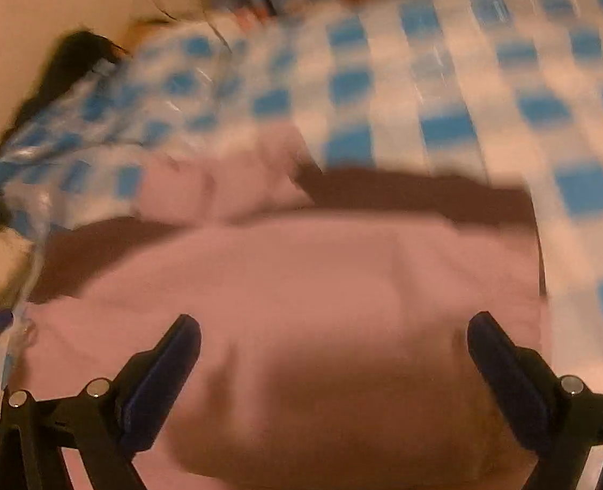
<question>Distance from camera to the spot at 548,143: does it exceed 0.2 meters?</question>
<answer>yes</answer>
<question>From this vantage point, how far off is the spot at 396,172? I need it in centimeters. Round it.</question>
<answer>approximately 25 centimeters</answer>
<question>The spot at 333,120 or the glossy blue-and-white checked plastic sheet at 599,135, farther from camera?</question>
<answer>the spot at 333,120</answer>
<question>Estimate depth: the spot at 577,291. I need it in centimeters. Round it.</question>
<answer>approximately 16 centimeters</answer>
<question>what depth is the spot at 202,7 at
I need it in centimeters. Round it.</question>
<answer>approximately 74 centimeters</answer>
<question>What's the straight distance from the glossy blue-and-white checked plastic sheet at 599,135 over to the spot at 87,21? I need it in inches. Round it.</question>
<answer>approximately 53 inches</answer>
